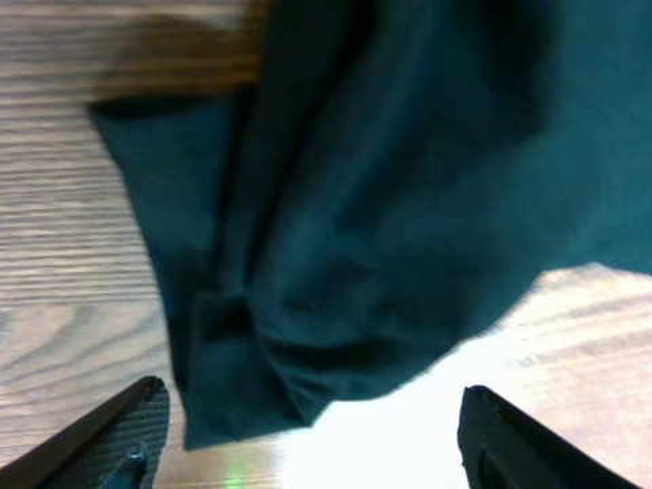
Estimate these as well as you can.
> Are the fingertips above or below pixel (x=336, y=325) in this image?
Below.
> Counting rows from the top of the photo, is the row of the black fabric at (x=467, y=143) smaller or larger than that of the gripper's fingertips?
Smaller.
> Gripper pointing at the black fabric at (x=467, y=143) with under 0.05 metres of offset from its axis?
No.
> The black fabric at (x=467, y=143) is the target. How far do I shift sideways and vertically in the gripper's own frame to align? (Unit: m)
Right by 0.044 metres / up by 0.043 metres.
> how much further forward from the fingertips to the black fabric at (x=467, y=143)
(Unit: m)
0.057 metres.
